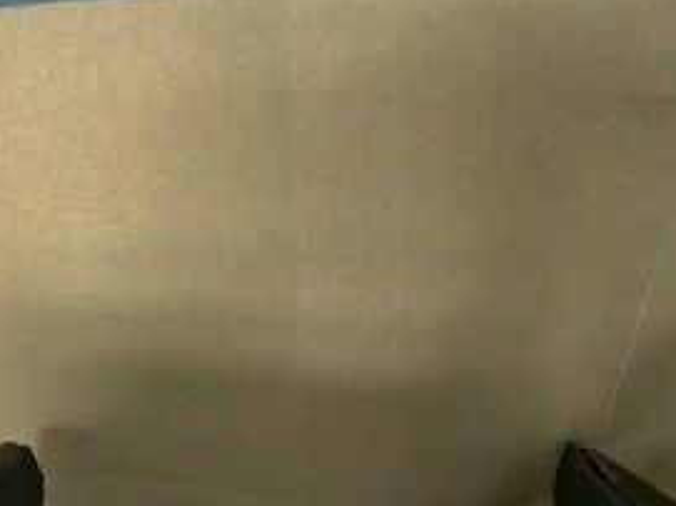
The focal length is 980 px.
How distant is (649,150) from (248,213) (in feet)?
0.182

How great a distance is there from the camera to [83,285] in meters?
0.145

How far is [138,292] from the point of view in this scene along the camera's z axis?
0.474 feet

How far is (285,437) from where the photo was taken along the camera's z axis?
0.147 metres

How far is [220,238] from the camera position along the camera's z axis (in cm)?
14.1

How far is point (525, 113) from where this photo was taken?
0.133m

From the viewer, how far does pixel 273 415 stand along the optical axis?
0.480 ft

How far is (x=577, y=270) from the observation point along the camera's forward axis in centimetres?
13.7

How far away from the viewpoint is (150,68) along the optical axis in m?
0.137

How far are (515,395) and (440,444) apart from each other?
0.53 inches

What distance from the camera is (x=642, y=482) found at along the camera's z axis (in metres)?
0.127

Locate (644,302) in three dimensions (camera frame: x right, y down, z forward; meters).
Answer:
(0.043, 0.007, 0.137)

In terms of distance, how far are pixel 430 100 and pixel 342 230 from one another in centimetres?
2.1

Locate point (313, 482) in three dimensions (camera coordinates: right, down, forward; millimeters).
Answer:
(-4, 36, 148)

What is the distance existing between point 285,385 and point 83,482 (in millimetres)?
38

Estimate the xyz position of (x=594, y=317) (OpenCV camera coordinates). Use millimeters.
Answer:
(36, 9, 138)

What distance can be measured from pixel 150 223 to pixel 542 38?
59 millimetres
